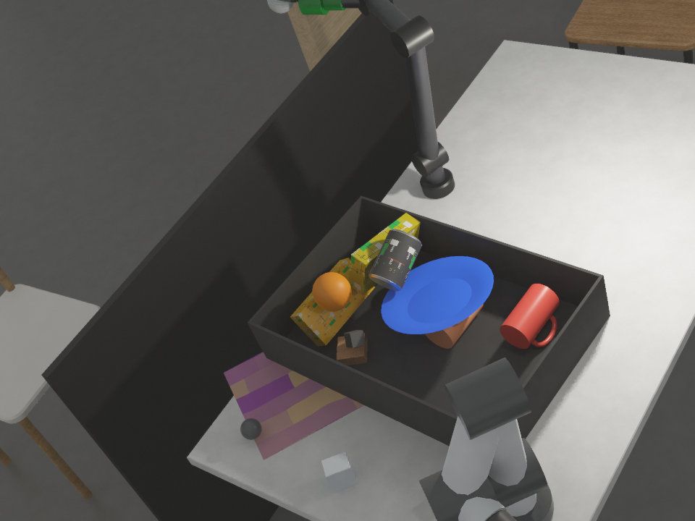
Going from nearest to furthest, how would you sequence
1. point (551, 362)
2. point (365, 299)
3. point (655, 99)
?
point (551, 362) < point (365, 299) < point (655, 99)

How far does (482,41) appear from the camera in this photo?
433.5cm

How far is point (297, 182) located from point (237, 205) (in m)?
0.235

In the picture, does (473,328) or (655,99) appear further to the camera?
(655,99)

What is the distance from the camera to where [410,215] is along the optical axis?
2.231 meters

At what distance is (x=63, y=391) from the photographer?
7.395ft

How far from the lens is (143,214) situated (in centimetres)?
418.1

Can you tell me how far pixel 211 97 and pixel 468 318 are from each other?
2.814 m

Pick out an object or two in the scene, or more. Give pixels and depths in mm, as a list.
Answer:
- can [395,260]: 2094 mm
- cube [354,339]: 2105 mm

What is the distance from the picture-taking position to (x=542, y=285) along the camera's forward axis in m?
2.019

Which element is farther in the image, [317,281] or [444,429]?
[317,281]

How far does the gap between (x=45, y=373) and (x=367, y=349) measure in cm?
69.2

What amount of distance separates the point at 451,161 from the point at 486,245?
422mm

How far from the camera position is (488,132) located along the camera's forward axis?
2528mm

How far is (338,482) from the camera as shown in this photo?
192.5 centimetres

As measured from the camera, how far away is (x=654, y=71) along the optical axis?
250.8 centimetres

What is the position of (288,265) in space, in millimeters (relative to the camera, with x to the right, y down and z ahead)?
(-159, 13, 2806)

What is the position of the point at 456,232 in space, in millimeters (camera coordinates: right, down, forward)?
(227, -58, 2165)
